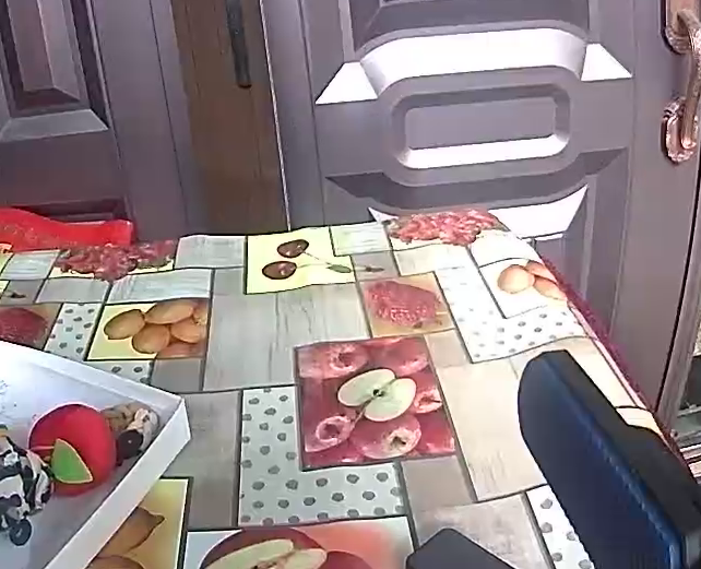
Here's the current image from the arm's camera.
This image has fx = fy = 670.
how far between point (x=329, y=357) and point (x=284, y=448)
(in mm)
123 millimetres
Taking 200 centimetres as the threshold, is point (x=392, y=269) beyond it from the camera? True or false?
false
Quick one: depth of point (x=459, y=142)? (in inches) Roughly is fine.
42 inches
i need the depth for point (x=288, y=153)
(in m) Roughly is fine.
1.04 metres
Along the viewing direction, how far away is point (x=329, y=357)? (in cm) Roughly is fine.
63 centimetres
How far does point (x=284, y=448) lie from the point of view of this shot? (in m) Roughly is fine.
0.53 metres
